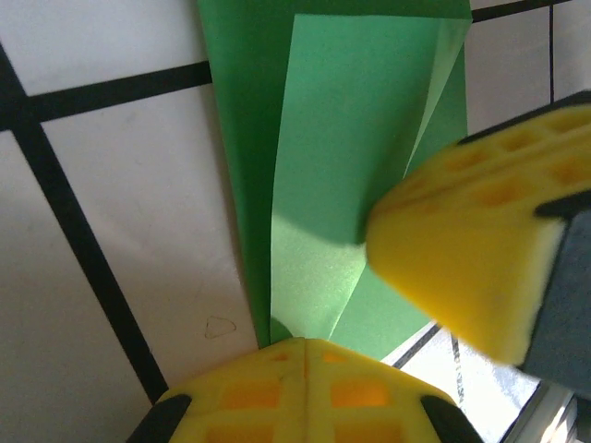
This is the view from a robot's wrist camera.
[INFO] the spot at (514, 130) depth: 3.6 inches.
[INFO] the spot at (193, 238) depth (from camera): 2.9 inches.
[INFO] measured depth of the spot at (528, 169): 2.8 inches.
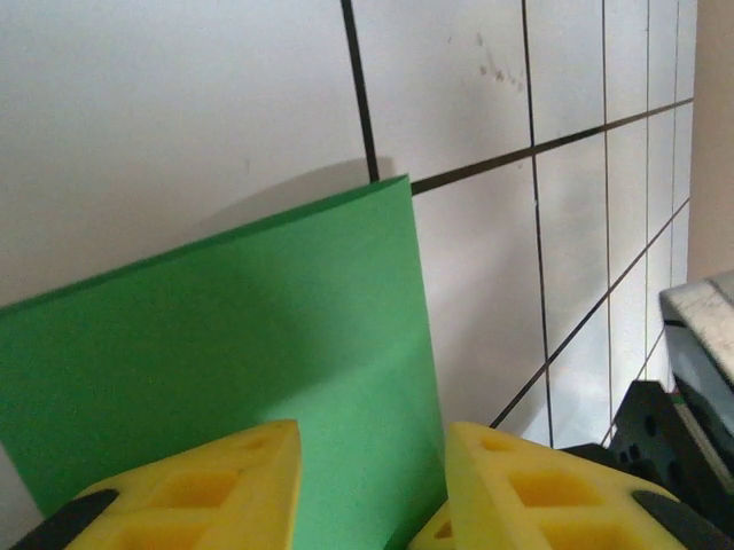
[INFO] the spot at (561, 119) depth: 8.2 inches.
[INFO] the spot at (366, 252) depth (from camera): 4.5 inches.
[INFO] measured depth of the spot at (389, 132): 4.8 inches.
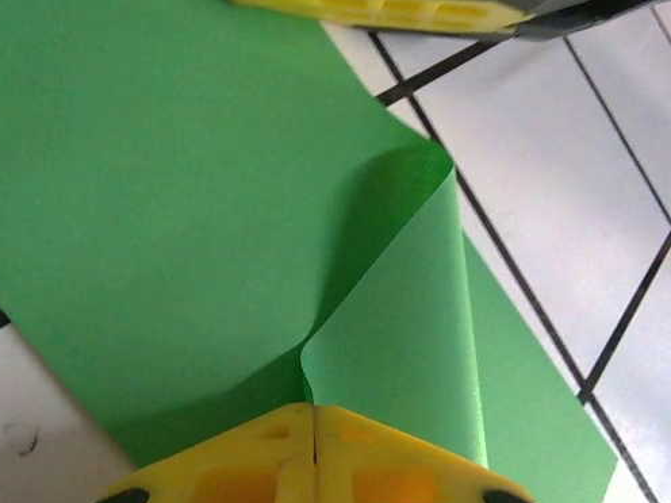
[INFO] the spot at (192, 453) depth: 2.9 inches.
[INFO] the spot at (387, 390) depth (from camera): 4.2 inches.
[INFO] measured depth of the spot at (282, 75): 4.8 inches.
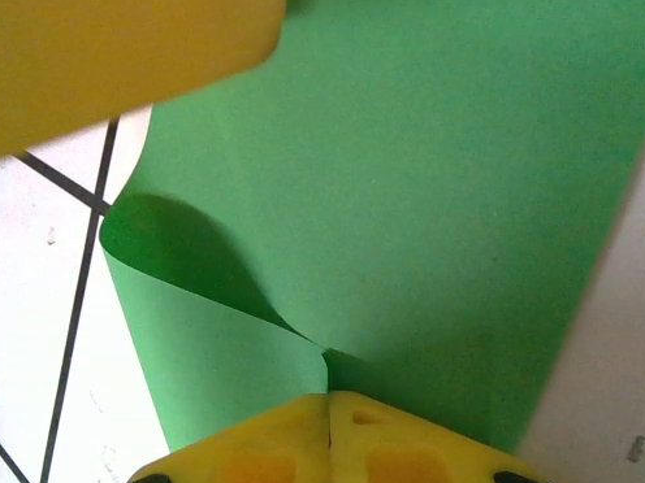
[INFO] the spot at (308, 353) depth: 3.9 inches.
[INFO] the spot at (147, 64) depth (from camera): 1.9 inches.
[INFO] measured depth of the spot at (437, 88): 3.2 inches.
